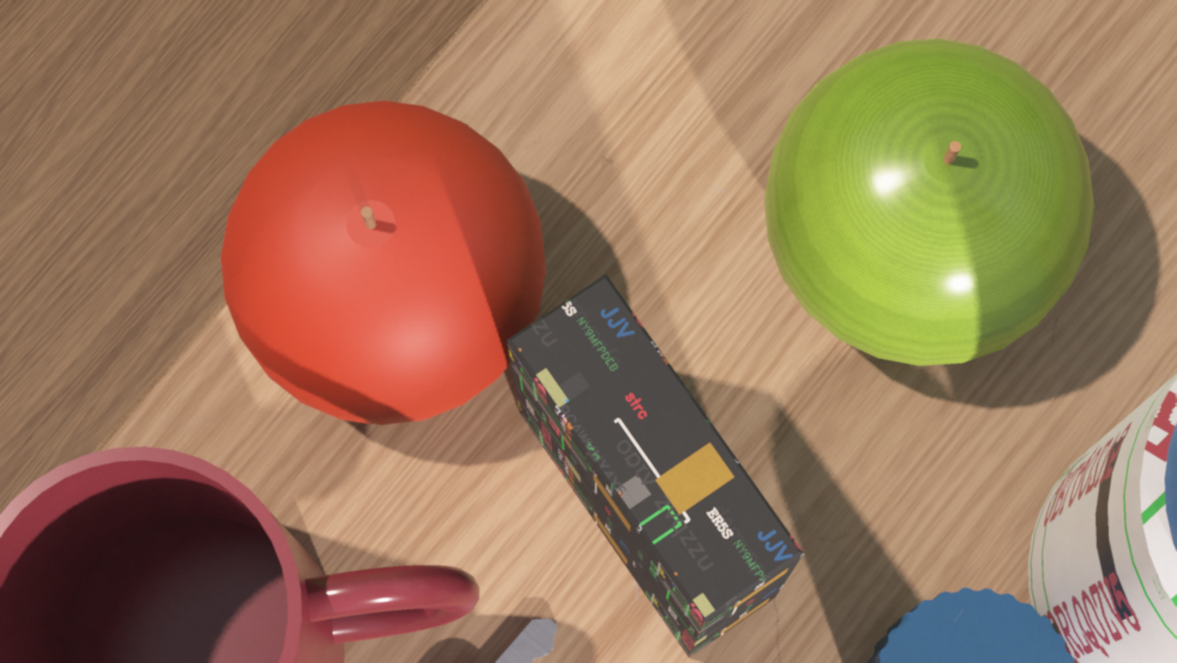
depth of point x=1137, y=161 628 mm
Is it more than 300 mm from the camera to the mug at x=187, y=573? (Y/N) Y
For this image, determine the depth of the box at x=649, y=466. 521 mm
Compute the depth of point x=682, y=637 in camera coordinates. 581 mm
